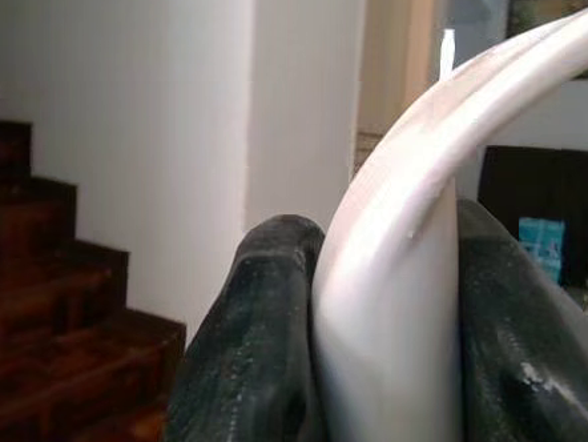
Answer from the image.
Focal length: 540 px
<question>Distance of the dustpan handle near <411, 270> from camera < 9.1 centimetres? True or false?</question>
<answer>True</answer>
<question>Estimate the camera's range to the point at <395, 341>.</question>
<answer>6.4 centimetres</answer>
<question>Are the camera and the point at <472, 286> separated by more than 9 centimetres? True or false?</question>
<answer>False</answer>
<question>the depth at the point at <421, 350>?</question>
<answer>6.4 centimetres</answer>
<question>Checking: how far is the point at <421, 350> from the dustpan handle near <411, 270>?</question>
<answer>1.0 centimetres</answer>
